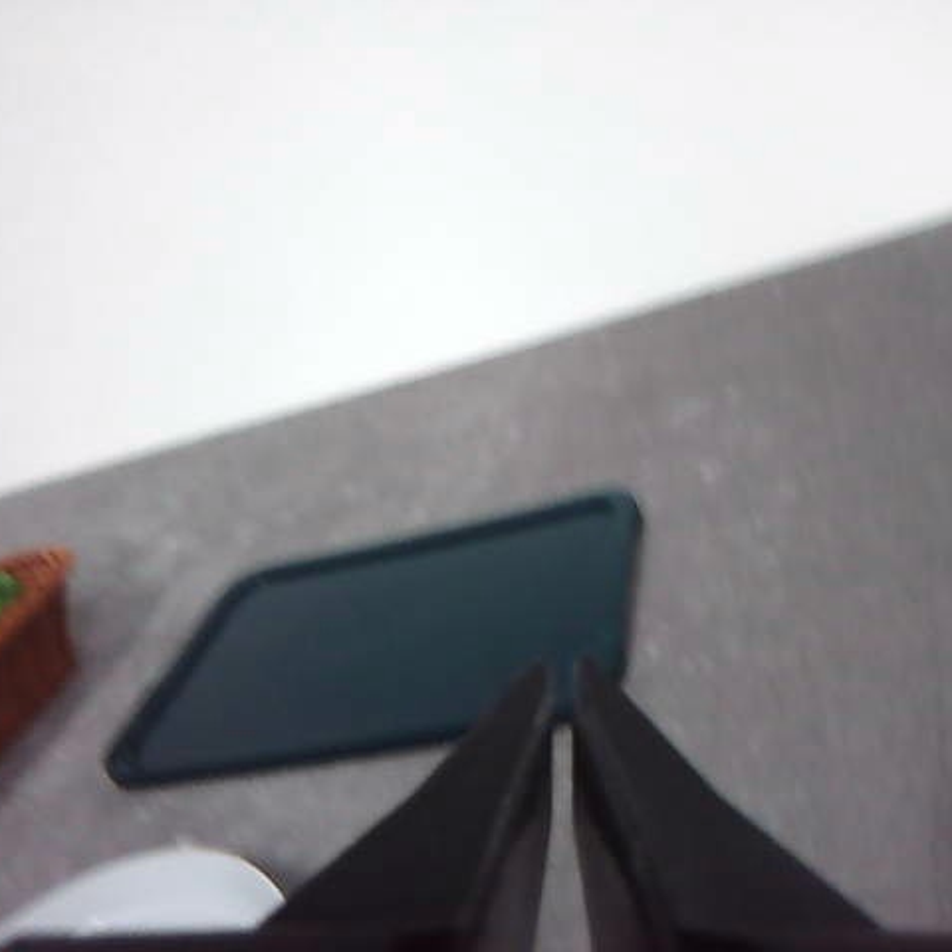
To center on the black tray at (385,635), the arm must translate left.
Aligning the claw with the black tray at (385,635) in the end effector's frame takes 8.7 cm to the left and 16.9 cm down.
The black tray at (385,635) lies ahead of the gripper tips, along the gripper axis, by 29.0 cm.
